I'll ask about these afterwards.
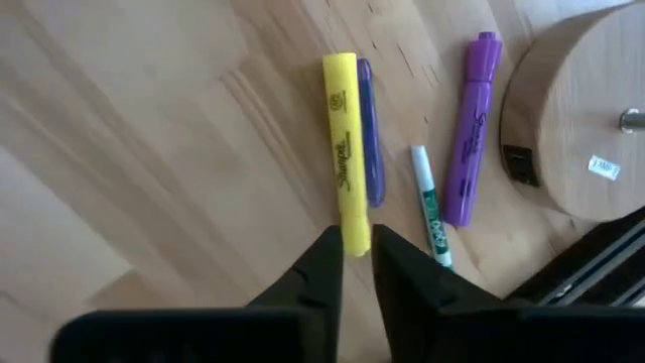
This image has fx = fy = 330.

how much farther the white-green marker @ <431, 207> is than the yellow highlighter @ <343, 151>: 0.031 metres.
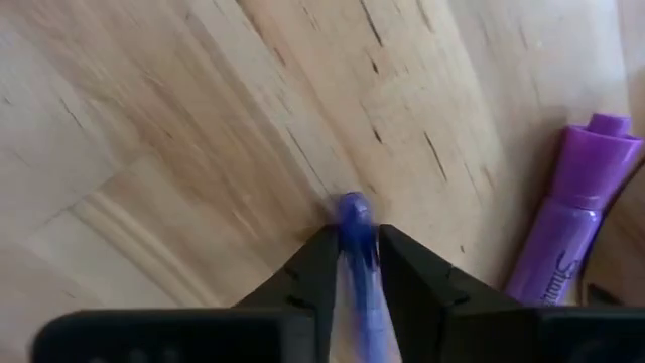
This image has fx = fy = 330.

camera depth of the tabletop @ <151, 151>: 0.079 metres.
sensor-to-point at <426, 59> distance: 0.080 metres.
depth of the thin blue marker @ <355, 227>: 0.096 metres.
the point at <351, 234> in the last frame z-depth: 0.097 metres.
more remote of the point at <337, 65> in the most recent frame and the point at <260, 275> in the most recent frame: The point at <260, 275> in the most recent frame.
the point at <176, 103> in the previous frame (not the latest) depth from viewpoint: 0.172 metres.
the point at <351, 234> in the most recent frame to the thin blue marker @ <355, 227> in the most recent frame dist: 0.003 metres.
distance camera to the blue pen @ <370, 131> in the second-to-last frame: 0.197 metres.
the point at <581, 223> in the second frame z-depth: 0.103 metres.
